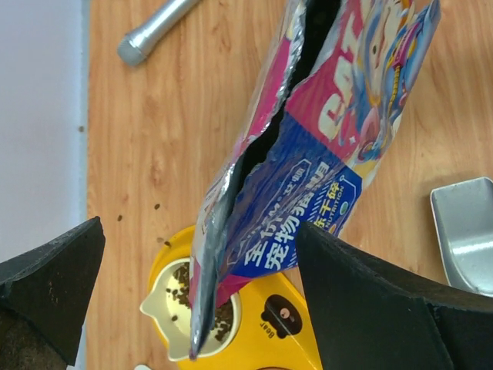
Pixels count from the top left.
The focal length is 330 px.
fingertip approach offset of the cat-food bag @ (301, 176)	4.1 cm
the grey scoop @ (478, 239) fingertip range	35.8 cm
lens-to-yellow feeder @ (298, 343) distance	38.4 cm
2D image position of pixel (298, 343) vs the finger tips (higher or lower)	lower
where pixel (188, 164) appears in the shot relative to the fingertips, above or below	above
